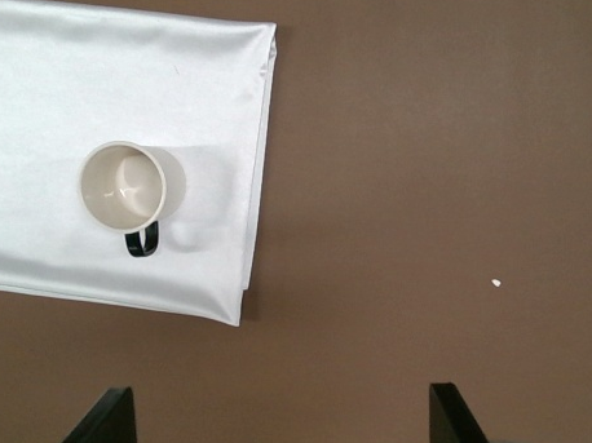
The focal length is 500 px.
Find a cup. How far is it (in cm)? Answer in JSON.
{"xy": [131, 185], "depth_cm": 59.2}
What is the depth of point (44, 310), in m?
0.616
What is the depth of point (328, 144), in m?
0.577
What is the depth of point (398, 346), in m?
0.596
